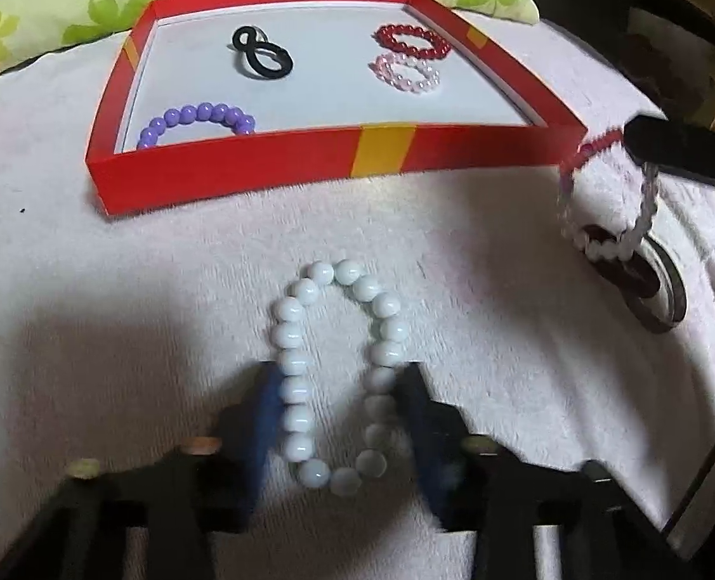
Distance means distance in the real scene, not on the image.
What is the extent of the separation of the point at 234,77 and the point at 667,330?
295 millimetres

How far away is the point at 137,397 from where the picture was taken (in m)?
0.112

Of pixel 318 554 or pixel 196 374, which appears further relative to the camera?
pixel 196 374

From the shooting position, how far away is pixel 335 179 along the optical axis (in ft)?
0.561

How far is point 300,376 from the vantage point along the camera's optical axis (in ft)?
0.409

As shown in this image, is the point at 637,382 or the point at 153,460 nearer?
the point at 153,460

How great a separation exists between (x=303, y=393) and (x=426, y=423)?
0.147 ft

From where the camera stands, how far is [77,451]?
98mm

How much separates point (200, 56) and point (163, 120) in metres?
0.095

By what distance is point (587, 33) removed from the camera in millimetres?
664

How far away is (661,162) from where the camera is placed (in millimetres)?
100

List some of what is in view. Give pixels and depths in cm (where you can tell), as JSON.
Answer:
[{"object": "red tray", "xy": [337, 149], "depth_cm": 15.6}, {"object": "white bead bracelet", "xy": [337, 378]}]

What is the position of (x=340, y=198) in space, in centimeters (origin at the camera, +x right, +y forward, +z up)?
(-0.7, 16.8, 4.0)

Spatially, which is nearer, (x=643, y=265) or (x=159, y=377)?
(x=159, y=377)

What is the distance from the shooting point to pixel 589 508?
5.9 centimetres

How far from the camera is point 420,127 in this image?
15.6 centimetres

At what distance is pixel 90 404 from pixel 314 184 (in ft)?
0.426

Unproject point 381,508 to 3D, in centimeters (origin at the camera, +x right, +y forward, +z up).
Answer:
(0.8, 10.7, -6.8)
